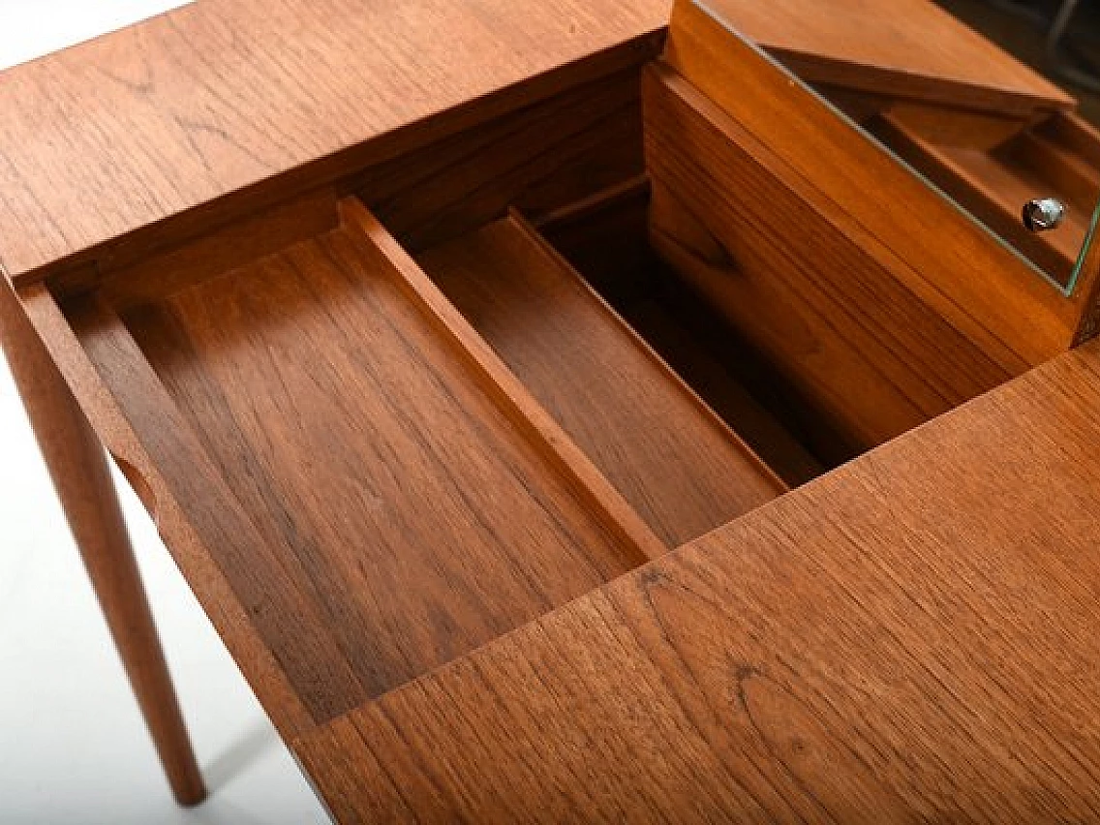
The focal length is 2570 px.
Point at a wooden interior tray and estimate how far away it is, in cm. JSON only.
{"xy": [403, 442], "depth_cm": 118.8}
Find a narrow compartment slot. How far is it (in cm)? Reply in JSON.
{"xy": [601, 381], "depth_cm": 127.7}
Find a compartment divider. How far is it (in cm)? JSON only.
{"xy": [507, 386], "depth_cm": 117.5}
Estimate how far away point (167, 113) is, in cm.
126.6
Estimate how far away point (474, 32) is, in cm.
130.3
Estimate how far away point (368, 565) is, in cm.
113.5
